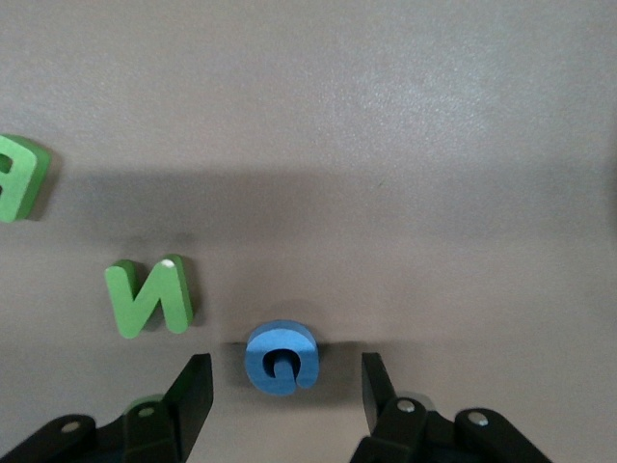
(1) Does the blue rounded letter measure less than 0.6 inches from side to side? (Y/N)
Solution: N
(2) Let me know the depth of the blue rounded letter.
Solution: about 6.2 inches
